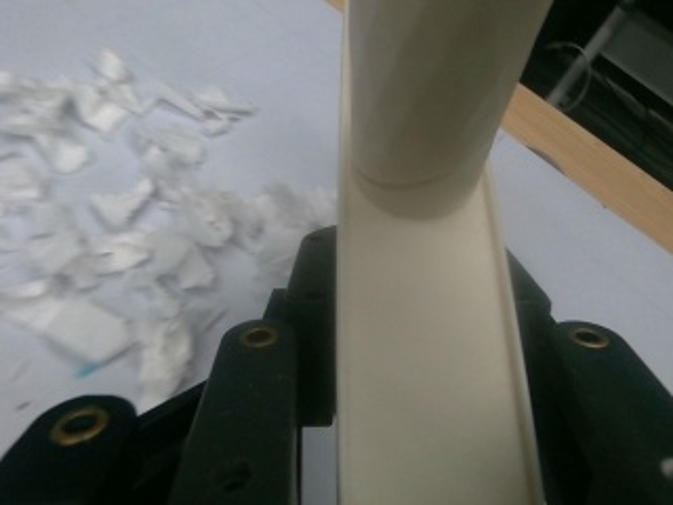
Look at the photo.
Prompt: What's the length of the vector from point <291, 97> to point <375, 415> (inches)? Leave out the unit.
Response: 9.3

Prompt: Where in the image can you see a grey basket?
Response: Can't see any grey basket.

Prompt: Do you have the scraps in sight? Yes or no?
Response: Yes.

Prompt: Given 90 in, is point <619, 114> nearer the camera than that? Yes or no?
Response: Yes.

